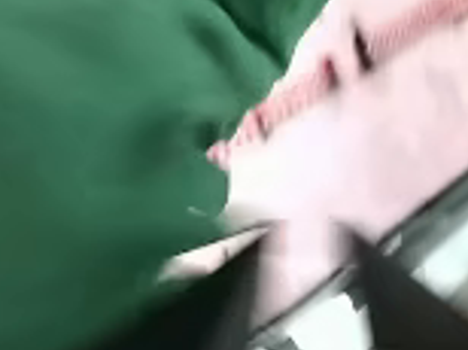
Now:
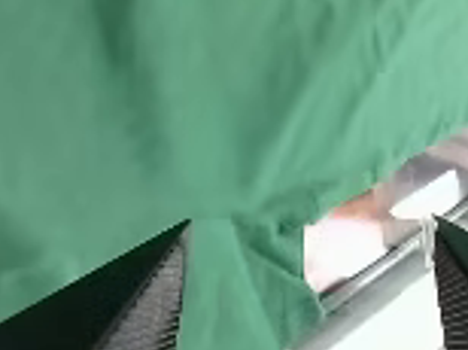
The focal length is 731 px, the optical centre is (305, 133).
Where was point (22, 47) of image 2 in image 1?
out of view
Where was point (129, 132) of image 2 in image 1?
out of view
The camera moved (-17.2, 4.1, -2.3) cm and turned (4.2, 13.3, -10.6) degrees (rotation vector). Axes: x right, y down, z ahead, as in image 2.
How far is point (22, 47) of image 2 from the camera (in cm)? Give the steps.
Match in image 1: out of view, so can't triangulate
Estimated depth ≈ 29.6 cm
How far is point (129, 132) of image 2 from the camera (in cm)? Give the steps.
Match in image 1: out of view, so can't triangulate
Estimated depth ≈ 33.9 cm
